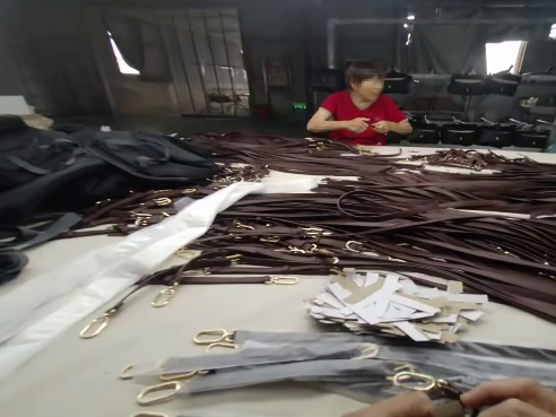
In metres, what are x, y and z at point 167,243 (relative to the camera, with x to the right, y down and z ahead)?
(-0.208, 0.094, 0.769)

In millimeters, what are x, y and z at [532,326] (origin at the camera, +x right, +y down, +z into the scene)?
(359, 224, 422)

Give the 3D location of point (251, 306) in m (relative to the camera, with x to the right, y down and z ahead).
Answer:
(-0.034, 0.200, 0.558)

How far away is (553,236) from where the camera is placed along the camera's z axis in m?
0.582

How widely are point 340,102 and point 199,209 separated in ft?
4.733

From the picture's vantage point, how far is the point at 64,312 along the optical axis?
60.7 cm

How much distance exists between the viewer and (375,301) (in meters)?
0.506

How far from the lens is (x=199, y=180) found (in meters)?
1.115

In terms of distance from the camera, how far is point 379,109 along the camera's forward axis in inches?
77.66

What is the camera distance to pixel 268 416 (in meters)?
0.378

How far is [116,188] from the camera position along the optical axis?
108.5 centimetres

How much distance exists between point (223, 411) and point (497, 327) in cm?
36.8

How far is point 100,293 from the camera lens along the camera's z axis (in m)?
0.658

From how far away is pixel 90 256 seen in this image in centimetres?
75.2
